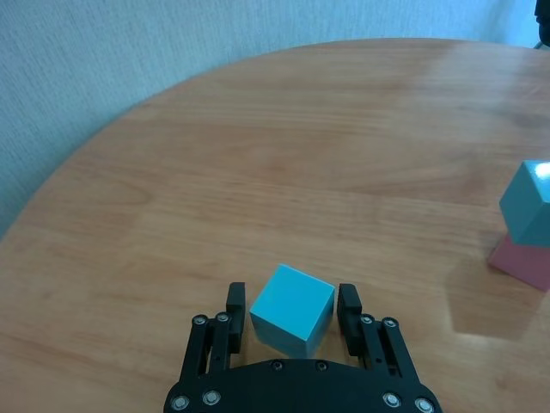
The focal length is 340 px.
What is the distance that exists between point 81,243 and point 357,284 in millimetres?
190

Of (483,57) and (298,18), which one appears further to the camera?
(298,18)

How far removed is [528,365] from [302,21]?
0.514 m

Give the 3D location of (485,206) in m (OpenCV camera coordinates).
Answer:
(0.144, -0.003, 0.225)

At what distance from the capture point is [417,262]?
7.86 inches

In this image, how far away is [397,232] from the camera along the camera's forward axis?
21.7 centimetres

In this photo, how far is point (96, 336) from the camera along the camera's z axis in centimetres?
18.5

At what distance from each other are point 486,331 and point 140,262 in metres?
0.202

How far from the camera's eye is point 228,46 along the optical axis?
438mm

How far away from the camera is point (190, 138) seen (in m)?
0.320

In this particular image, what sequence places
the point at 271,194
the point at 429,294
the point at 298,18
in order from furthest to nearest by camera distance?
1. the point at 298,18
2. the point at 271,194
3. the point at 429,294

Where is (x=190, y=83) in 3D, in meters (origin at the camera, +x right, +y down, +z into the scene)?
(-0.097, -0.151, 0.403)

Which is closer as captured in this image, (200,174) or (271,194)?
(271,194)

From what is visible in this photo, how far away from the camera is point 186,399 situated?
0.095 meters

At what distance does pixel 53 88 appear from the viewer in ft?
1.035

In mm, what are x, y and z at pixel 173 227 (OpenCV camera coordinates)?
(-69, 12, 239)

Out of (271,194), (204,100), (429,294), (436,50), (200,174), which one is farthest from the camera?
(436,50)

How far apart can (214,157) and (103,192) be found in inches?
3.75

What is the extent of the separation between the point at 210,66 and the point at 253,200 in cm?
26.1

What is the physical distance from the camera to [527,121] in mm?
287

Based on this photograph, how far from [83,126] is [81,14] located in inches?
4.13

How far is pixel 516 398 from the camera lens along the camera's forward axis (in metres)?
0.146

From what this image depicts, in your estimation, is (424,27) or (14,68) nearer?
(14,68)
